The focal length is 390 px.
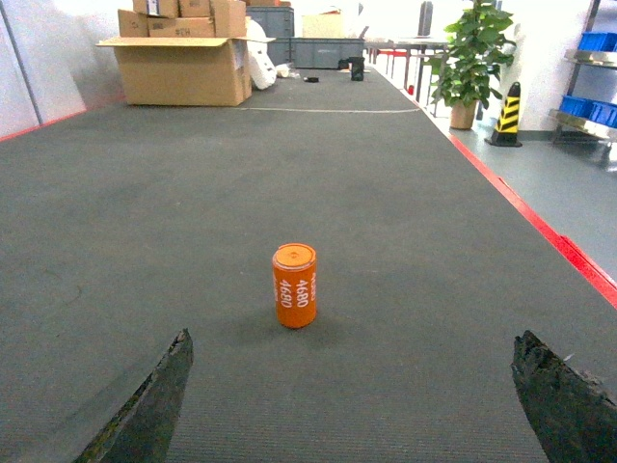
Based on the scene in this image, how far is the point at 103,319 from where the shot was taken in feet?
1.384

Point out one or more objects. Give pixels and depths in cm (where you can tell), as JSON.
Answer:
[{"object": "striped cone", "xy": [508, 115]}, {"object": "orange cap", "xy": [296, 285], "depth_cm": 38.0}, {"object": "steel shelf", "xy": [590, 58]}, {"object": "potted plant", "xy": [469, 53]}]

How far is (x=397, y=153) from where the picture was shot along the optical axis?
0.977 meters

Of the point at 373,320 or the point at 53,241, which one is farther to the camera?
the point at 53,241

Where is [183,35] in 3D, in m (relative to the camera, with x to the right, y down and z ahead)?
(-0.495, -0.774, 1.452)

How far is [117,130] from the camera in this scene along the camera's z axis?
1190 mm

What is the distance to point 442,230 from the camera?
0.614m

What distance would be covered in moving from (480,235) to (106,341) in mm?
526

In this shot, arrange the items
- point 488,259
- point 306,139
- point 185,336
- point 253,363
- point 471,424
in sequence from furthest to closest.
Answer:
point 306,139, point 488,259, point 253,363, point 471,424, point 185,336

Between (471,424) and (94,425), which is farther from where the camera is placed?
(471,424)

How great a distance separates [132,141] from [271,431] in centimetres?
100.7

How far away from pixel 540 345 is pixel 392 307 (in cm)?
35.3

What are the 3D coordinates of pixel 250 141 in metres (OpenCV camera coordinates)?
(-0.179, -0.274, 1.074)

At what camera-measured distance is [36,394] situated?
338mm

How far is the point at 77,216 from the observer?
0.653 metres

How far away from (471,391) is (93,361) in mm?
356

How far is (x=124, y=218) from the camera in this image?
646mm

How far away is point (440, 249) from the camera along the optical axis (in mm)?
560
